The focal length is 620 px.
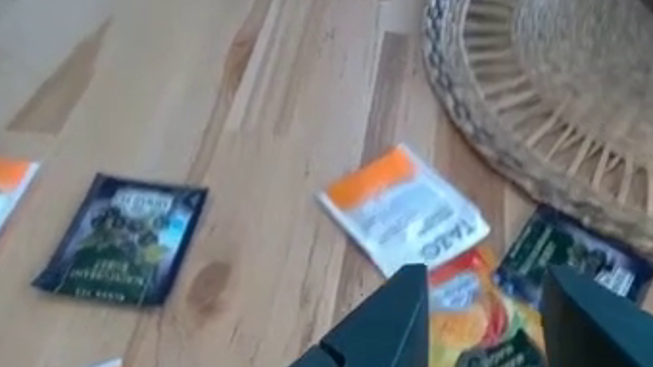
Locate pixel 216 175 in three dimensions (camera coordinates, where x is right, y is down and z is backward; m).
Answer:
(-0.062, -0.004, -0.378)

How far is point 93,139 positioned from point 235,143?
0.08m

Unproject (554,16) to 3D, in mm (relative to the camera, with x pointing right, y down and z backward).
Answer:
(174, -129, -455)

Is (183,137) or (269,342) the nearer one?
(269,342)

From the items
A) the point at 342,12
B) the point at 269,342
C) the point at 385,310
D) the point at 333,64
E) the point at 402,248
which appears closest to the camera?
the point at 385,310

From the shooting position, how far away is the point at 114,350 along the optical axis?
1.032 ft

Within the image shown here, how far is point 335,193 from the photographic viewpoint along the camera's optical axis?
1.191ft

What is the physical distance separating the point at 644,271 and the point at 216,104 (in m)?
0.28

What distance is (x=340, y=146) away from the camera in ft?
1.27

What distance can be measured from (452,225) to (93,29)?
0.29m

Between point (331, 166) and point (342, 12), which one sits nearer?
point (331, 166)

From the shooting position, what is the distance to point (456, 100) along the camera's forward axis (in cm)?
40.3

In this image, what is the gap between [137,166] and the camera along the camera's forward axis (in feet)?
1.26

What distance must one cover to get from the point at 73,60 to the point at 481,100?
0.889ft

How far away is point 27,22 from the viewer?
0.47 meters

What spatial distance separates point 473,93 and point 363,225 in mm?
128

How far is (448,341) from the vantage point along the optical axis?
0.989ft

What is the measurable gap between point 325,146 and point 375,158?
0.03m

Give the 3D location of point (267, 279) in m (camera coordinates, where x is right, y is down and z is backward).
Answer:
(-0.029, 0.050, -0.334)

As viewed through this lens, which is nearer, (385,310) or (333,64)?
(385,310)

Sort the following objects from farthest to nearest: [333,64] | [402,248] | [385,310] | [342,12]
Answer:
[342,12]
[333,64]
[402,248]
[385,310]

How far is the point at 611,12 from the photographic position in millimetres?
457

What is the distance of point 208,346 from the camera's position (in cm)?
31.2
